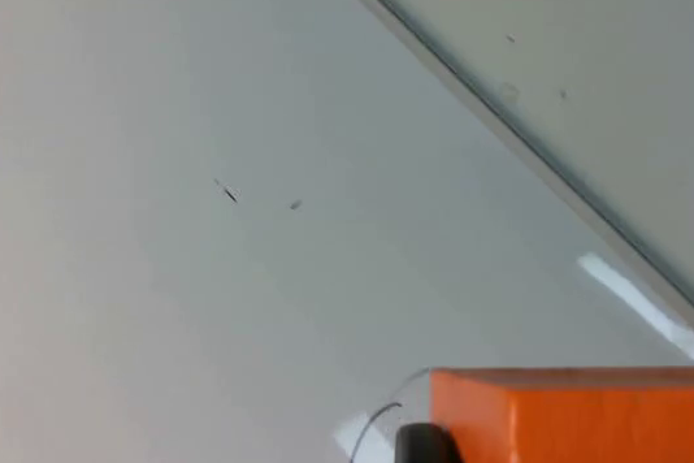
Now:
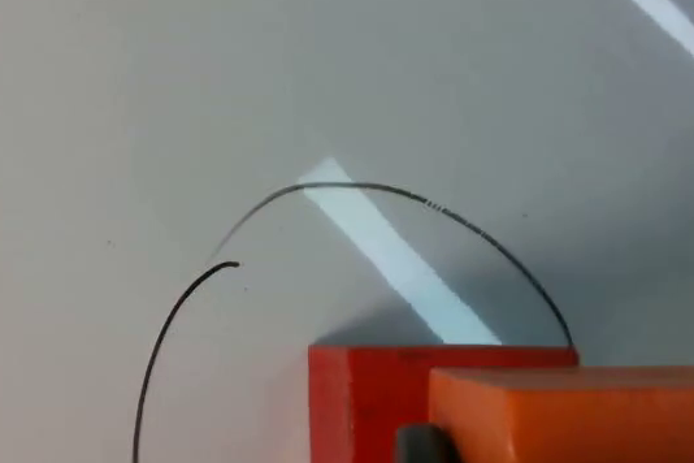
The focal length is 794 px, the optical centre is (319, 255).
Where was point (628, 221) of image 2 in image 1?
hidden
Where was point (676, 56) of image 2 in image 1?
[640, 329]
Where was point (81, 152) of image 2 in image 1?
[328, 349]
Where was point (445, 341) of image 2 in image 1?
out of view
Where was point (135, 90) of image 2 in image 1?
[356, 321]
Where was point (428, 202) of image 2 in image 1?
hidden
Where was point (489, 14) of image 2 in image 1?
[536, 298]
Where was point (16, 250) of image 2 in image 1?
[295, 395]
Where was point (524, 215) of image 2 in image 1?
hidden
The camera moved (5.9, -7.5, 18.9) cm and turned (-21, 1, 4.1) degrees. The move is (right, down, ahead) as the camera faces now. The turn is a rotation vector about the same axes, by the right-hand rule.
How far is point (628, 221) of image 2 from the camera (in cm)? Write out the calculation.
In image 1: hidden, so can't triangulate
Depth by eye: about 23.9 cm
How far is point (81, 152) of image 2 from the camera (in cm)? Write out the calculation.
In image 1: (328, 349)
Lens distortion: small
With the camera's turn undone = (328, 349) rotated by (21, -1, -4.1) degrees = (310, 53)
Parallax in x = 310 - 81 = 229 px
Pixels from centre = 310 - 319 = -9 px
Depth = (focal length * move right - pixels from centre * move ahead) / parallax = (794 * 5.9 - (-9) * 18.9) / 229 = (4684.6 - (-170.1)) / 229 = 4854.7 / 229 = 21.2 cm
